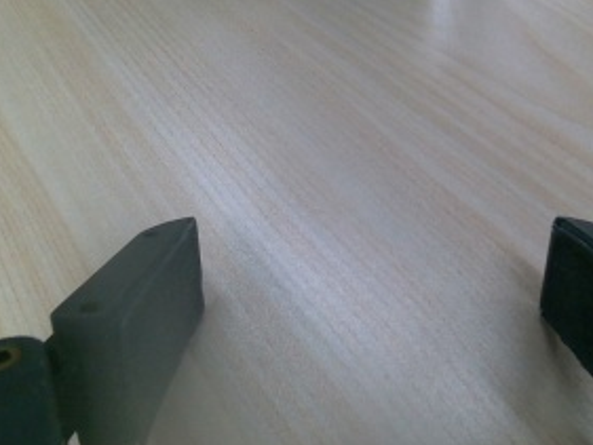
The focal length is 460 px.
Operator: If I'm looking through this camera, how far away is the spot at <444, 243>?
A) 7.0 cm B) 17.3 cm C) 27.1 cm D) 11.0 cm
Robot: D
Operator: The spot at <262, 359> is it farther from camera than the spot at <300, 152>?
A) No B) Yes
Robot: A
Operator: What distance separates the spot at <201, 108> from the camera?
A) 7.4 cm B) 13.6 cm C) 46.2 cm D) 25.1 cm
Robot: B
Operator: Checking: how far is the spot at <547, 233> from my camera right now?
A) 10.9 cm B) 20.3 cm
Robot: A
